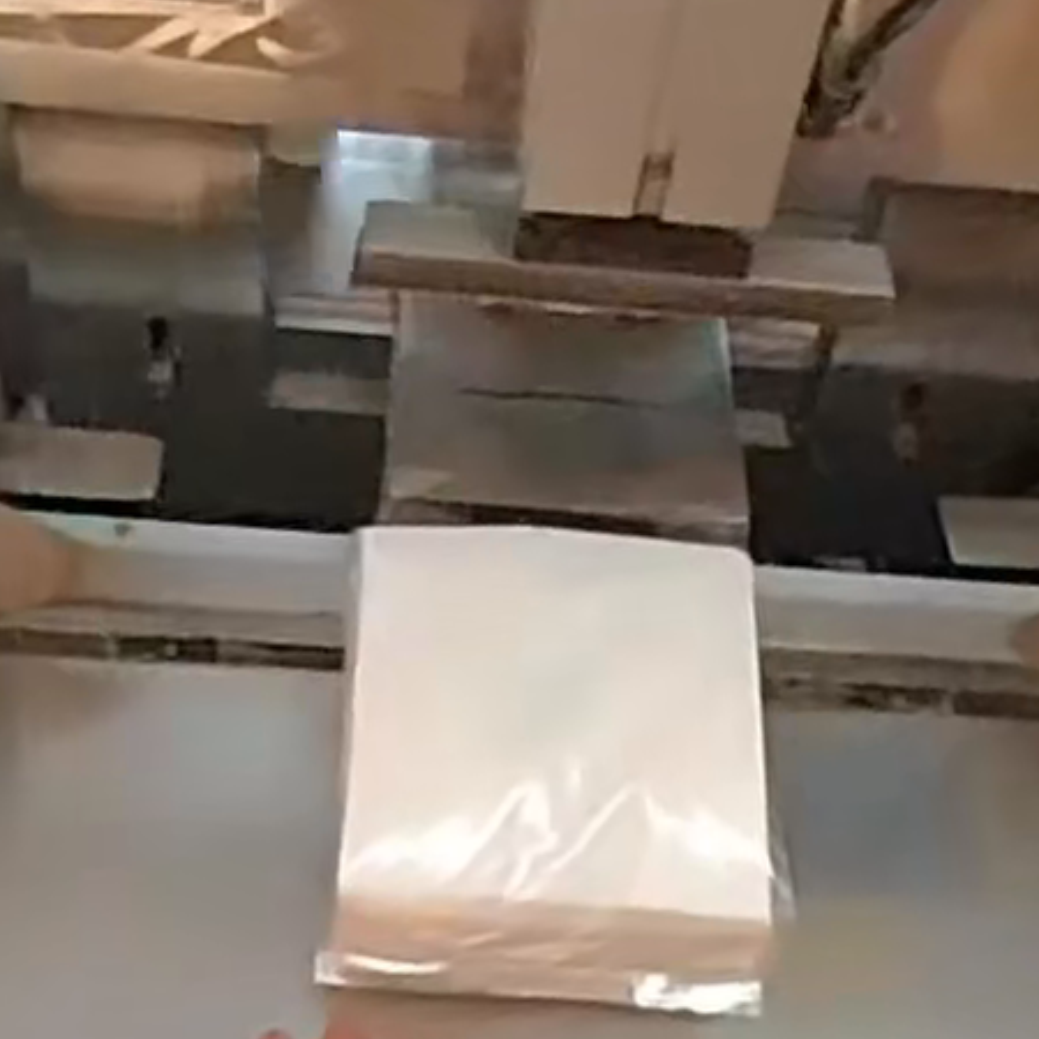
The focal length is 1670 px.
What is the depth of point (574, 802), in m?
0.44
